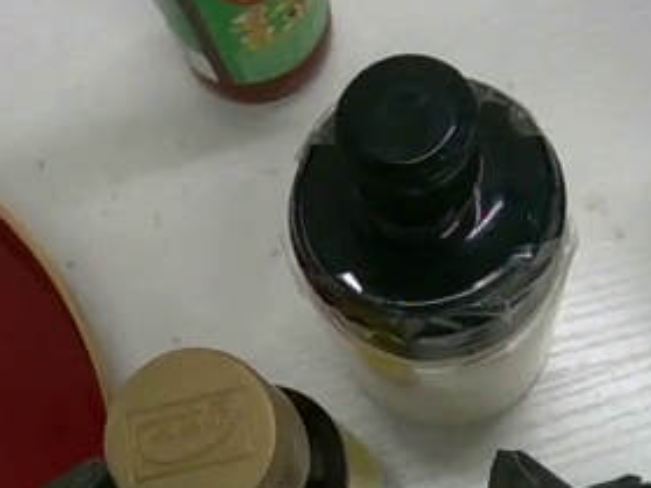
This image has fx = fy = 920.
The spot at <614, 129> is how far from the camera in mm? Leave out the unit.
305
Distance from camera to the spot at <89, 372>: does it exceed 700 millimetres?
nope
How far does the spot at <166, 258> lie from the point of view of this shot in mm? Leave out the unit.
315
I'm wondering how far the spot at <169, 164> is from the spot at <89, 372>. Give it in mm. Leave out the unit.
78
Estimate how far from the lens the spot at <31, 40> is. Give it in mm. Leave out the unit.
355
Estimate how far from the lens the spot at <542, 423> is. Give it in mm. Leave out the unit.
276
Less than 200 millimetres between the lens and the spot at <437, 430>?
nope
